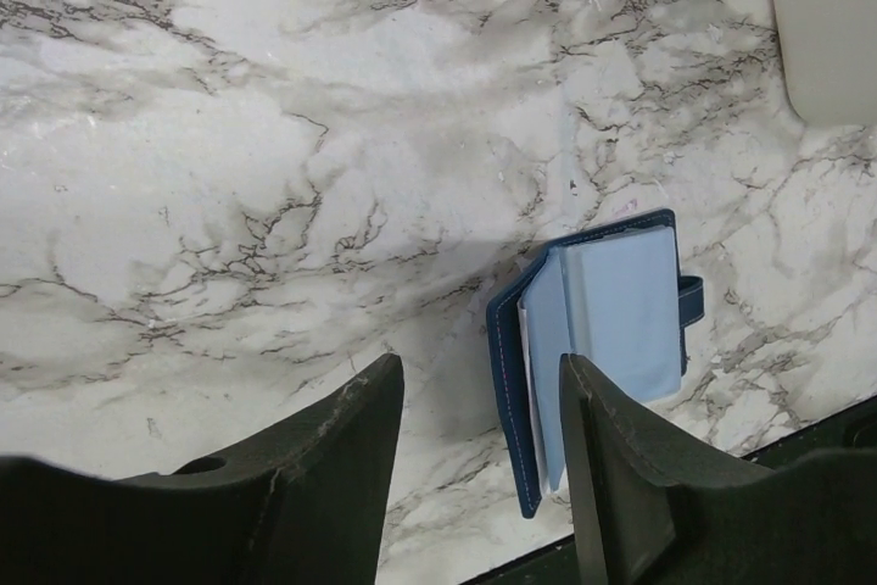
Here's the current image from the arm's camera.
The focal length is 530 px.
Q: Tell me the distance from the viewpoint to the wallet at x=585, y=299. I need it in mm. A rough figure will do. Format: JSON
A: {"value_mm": 269}
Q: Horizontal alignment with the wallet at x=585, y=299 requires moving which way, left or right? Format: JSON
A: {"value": "right"}
